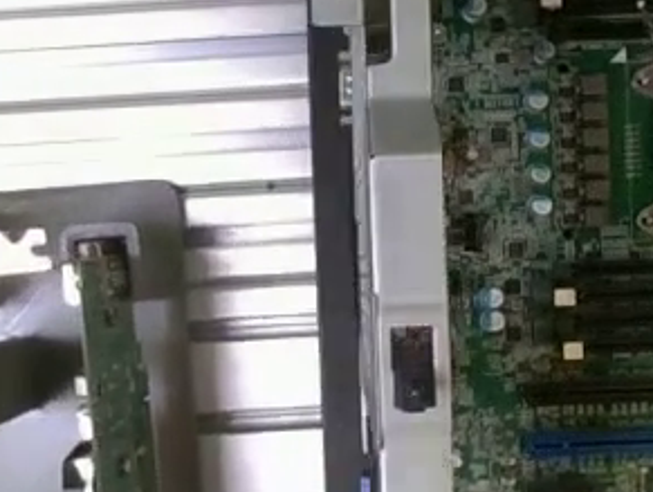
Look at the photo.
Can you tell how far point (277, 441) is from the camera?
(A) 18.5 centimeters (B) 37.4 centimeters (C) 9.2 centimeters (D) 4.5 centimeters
(B) 37.4 centimeters
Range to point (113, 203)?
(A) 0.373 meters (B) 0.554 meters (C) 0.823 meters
(A) 0.373 meters
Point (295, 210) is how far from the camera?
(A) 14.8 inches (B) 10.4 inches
(A) 14.8 inches
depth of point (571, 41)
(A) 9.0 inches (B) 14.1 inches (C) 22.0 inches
(B) 14.1 inches
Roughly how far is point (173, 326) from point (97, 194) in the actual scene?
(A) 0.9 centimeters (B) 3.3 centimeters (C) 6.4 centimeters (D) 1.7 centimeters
(C) 6.4 centimeters
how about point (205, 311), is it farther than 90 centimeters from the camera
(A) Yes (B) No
(B) No
